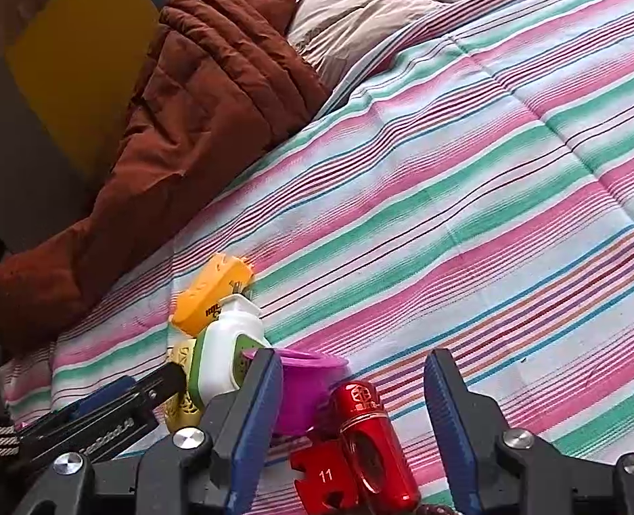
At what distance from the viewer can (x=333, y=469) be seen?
187 mm

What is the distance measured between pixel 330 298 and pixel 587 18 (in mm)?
346

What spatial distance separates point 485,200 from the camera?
0.780ft

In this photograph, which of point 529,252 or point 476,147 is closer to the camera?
point 529,252

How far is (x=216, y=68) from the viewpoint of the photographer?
396 mm

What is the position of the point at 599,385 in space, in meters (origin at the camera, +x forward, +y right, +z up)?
(0.153, 0.129, -0.061)

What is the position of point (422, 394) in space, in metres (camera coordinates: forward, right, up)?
(0.200, 0.053, -0.070)

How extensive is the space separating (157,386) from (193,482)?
0.174m

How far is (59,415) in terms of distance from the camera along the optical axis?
0.215m

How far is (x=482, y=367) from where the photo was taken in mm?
191

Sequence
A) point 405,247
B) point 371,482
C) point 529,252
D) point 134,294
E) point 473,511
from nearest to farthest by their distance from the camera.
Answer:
point 473,511 < point 371,482 < point 529,252 < point 405,247 < point 134,294

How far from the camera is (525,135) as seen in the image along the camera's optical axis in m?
0.248

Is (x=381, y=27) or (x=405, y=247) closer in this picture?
(x=405, y=247)

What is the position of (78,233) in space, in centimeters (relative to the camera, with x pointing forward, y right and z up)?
(40.0, -26.2, 2.4)

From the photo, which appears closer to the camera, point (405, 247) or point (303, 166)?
point (405, 247)

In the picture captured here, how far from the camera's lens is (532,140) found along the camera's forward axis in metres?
0.244

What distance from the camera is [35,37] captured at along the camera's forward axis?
68.4 cm

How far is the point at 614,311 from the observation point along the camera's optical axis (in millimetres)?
166

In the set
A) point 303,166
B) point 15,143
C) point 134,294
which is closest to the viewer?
point 303,166

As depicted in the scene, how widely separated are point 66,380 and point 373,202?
1.143ft

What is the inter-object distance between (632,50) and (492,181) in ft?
0.619

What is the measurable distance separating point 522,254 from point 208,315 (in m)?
0.215

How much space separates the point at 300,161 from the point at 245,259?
100 millimetres
